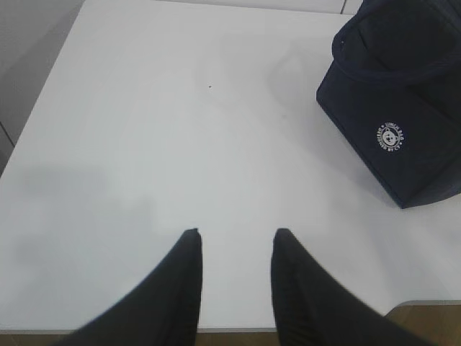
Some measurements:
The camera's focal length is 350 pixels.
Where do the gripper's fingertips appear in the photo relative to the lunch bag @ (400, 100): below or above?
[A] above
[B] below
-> B
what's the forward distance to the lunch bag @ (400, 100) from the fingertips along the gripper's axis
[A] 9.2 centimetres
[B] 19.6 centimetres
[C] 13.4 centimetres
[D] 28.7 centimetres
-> D
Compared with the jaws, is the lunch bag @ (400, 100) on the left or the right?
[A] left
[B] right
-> B
